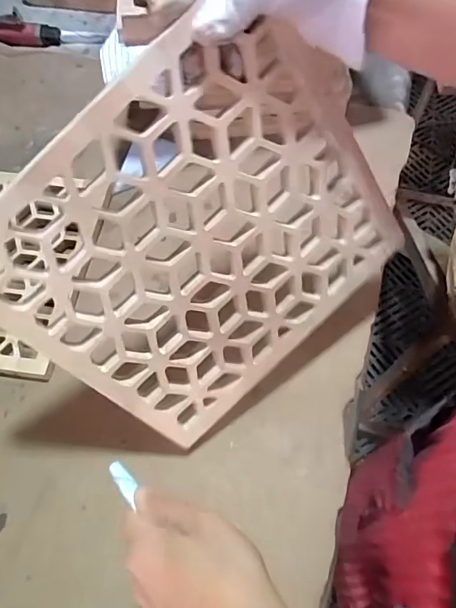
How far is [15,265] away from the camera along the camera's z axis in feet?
1.06

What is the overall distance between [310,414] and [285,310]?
0.408 feet

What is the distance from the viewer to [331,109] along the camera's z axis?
371mm

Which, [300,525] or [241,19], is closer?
[241,19]

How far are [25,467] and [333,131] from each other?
43.6 cm

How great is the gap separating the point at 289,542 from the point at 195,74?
405 millimetres

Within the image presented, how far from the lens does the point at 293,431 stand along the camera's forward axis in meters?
0.48

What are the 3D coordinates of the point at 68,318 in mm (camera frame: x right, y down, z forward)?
(-124, 12, 353)

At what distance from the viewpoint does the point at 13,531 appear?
1.458 ft

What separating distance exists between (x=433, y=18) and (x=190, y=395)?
341mm

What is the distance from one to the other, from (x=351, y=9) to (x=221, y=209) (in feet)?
0.51

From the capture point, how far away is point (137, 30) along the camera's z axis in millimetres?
539

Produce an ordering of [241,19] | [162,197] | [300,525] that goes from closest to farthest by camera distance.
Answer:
[241,19] < [162,197] < [300,525]

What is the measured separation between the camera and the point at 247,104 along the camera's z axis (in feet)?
1.12

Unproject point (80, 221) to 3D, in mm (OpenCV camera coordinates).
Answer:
(-106, -57, 327)

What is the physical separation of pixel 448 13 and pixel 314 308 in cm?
24.6

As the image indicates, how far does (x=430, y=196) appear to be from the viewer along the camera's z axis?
156.3cm

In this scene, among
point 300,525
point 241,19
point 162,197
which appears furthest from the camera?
point 300,525

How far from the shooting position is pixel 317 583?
0.41 meters

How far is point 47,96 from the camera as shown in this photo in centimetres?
73.4

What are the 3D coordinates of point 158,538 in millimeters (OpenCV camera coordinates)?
(-43, 142, 275)

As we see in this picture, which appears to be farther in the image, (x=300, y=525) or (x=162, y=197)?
(x=300, y=525)
